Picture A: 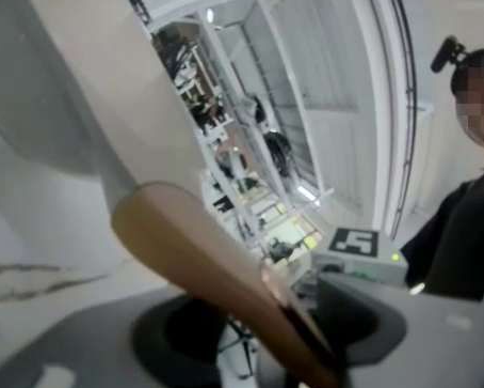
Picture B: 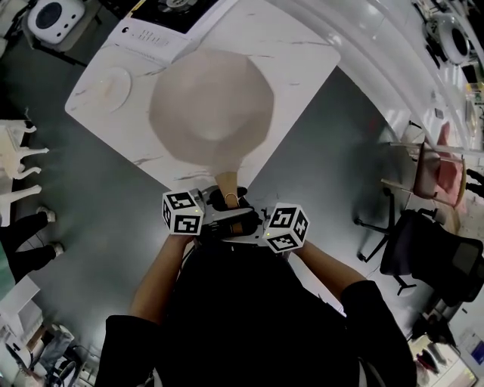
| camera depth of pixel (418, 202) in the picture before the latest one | 2.8 meters |
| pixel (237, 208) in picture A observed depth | 1.4 meters |
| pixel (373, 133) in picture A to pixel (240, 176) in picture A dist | 1.5 meters |
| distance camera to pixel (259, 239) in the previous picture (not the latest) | 1.6 meters |
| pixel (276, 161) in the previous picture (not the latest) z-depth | 1.3 meters |
